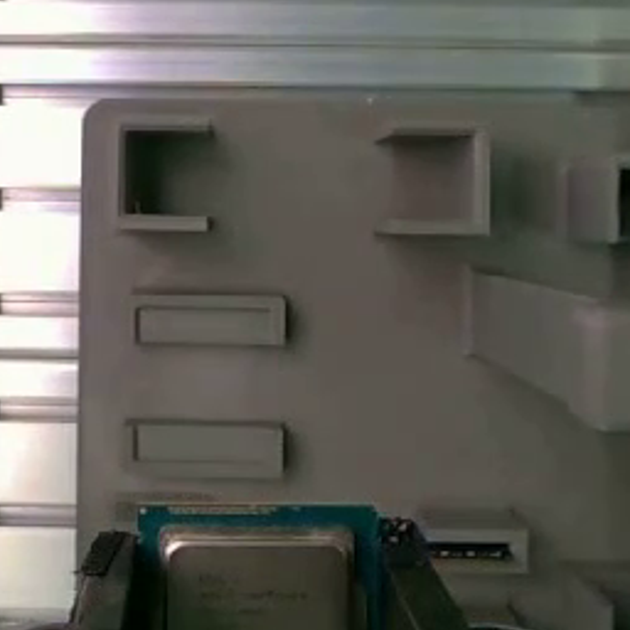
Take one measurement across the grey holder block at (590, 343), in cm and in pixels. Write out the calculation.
Physical size ≈ 2.9 cm
Endpoints: (578, 420), (598, 301)
Size in pixels = √((598 - 578)² + (420 - 301)²) = 121 px
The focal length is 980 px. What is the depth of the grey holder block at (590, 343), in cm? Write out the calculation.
Depth = focal length × physical size / size in pixels = 980 × 2.9 / 121 = 23.5 cm
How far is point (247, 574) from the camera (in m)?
0.14
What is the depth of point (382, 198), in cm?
36.0
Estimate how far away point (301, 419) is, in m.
0.36
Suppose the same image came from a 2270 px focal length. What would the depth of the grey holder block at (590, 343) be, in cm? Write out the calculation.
Depth = focal length × physical size / size in pixels = 2270 × 2.9 / 121 = 54.4 cm
